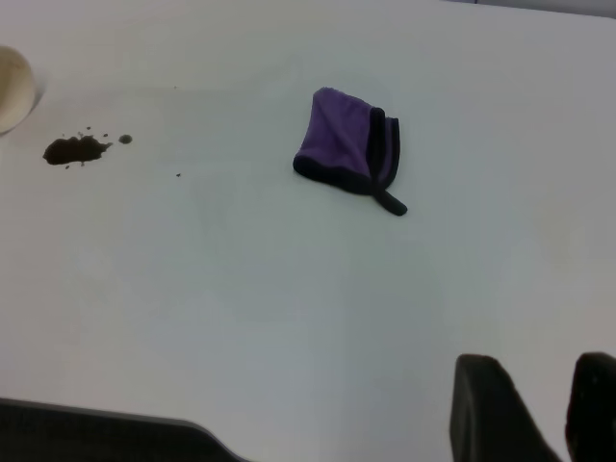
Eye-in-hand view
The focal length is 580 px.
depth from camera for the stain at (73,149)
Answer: 61.3 cm
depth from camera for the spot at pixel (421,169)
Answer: 60.7 cm
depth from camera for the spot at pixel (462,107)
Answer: 65.5 cm
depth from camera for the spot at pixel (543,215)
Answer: 57.9 cm
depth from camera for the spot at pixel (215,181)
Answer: 59.5 cm
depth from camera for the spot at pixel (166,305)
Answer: 52.2 cm
